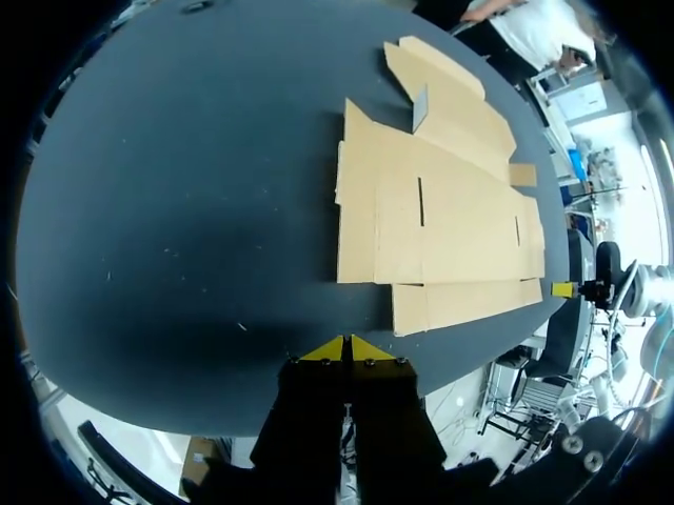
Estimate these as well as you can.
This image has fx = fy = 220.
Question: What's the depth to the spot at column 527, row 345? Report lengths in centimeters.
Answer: 118.1 cm

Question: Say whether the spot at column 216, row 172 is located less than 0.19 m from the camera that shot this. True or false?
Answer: true

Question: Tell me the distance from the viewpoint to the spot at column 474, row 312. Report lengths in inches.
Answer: 7.7 in

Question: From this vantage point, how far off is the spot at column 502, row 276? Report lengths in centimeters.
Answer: 22.5 cm

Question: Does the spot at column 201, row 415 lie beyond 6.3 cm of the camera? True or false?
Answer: true

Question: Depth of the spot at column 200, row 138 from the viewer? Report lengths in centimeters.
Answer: 11.4 cm

